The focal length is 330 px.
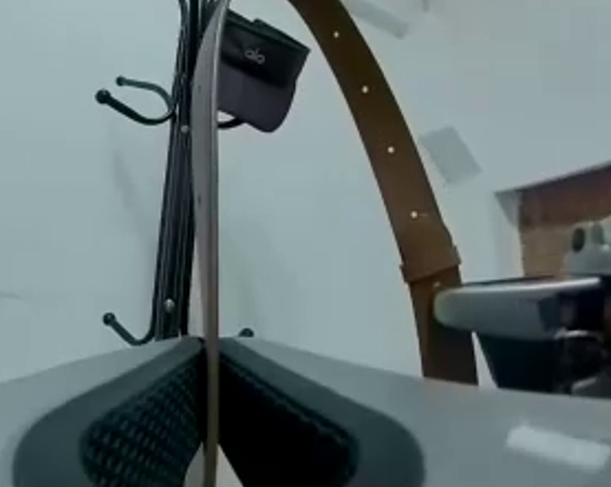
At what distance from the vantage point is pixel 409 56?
4.388ft

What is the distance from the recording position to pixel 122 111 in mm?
380

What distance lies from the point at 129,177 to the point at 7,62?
414 mm

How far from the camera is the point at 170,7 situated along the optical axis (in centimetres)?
73.1

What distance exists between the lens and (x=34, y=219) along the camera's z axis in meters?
0.524

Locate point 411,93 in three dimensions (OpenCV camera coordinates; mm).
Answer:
(458, -592, 1305)

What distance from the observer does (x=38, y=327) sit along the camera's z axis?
0.521m

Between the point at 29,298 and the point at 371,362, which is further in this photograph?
the point at 371,362

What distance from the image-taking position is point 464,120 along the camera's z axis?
52.61 inches

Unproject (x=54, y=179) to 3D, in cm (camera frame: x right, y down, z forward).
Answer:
(-51.5, -11.9, 55.0)

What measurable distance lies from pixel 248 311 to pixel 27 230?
0.528 m

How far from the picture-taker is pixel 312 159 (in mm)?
959

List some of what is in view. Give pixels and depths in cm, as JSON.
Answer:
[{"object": "coat rack", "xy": [179, 150], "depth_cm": 42.5}]

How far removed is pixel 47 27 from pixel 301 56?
0.671 metres

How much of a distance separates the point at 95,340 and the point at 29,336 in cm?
13.5

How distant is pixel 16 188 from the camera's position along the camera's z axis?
1.646 ft

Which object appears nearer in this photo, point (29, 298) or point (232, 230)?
point (29, 298)

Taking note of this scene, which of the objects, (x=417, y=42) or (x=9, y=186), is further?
(x=417, y=42)
